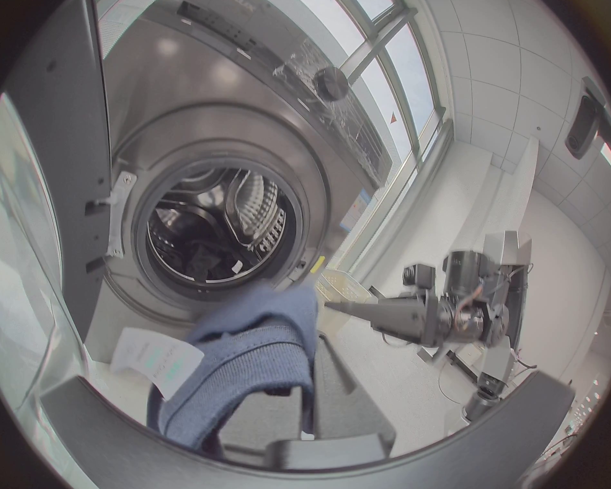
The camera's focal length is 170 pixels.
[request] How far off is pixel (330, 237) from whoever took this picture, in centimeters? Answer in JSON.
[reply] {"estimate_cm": 42.5}
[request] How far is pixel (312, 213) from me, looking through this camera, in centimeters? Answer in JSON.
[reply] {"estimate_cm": 35.4}
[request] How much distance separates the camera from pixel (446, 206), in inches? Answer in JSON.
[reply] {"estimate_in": 72.8}
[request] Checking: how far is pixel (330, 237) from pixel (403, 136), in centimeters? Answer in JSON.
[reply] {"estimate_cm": 199.3}
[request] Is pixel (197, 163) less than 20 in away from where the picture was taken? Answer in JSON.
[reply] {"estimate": true}
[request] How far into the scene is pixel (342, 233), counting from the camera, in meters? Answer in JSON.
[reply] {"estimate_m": 0.441}
